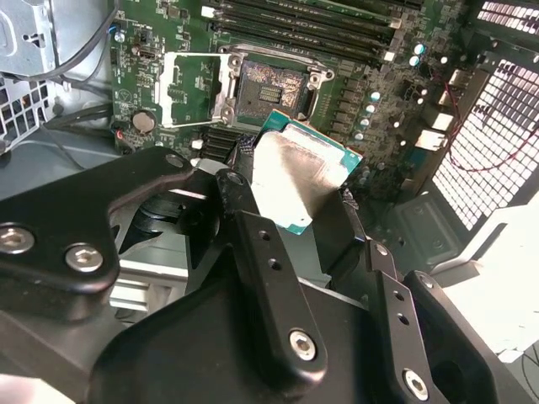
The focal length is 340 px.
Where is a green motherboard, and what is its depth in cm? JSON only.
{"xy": [347, 66], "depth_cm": 29.0}
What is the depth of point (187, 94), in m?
0.307
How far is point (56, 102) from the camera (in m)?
0.327
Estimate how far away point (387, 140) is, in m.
0.330
